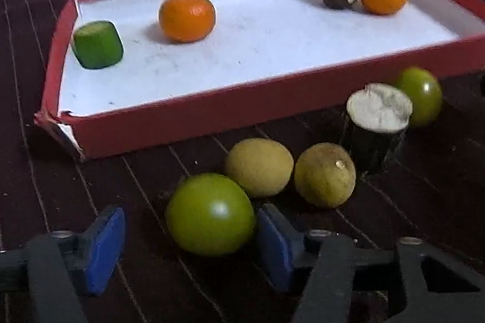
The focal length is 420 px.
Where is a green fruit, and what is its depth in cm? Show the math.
Location: (210, 214)
Endpoints: (166, 226), (252, 205)
Size in the image = sqrt((252 - 166)**2 + (226 - 205)**2) = 89 px
Real size ~ 3.2 cm
Depth = focal length * real size / size in the image = 420 * 3.2 / 89 = 15.1 cm
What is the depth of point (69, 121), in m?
0.193
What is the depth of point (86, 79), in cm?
28.5
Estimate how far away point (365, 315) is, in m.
0.126
